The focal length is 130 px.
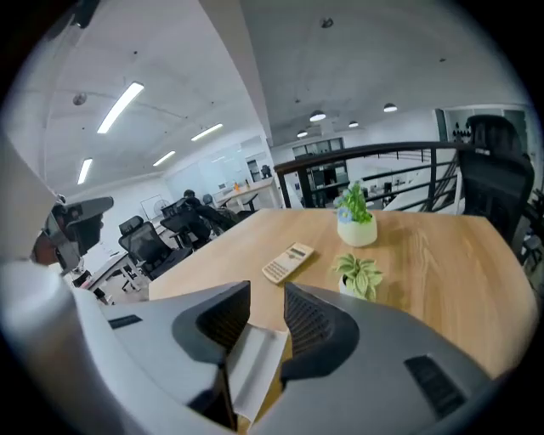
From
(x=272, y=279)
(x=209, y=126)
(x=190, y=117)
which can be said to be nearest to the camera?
(x=272, y=279)

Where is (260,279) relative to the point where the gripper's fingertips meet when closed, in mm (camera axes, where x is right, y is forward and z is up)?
(-16, 225, -113)

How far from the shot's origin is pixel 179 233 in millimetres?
1420

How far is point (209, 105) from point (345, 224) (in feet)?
15.849

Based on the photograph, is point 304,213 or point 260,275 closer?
point 260,275

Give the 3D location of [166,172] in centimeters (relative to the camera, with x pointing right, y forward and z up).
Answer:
(-495.1, 502.2, 220.6)

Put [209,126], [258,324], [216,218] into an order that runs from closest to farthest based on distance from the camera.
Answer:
[258,324] → [216,218] → [209,126]

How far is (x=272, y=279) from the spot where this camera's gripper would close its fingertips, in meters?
0.219

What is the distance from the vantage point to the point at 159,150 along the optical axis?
153.75 inches

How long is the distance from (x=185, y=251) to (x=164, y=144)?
5072 millimetres

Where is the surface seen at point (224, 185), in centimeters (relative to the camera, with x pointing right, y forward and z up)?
(-181.0, 502.2, 135.3)

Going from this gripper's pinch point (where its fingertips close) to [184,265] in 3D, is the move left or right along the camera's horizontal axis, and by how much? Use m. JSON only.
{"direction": "left", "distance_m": 0.380}

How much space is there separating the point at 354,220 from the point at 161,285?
2.379 ft

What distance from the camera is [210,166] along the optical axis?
4.801 meters

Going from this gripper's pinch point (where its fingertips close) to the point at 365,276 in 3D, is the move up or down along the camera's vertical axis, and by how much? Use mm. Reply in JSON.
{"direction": "down", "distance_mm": 41}

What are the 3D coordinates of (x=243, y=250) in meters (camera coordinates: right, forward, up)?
(-0.100, 0.489, -0.124)

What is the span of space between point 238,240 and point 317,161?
0.668m

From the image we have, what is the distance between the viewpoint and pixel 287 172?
797 mm

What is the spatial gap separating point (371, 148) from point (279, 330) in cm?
108.1

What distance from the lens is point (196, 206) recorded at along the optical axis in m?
1.206

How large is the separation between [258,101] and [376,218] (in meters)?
2.367

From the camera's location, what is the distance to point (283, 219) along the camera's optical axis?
63.5cm

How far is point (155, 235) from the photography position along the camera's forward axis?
1421 mm

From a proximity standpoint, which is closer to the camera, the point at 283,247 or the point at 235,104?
the point at 283,247

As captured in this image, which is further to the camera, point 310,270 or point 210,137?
point 210,137

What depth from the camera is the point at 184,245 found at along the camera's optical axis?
1.669 m

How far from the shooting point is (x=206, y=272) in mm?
419
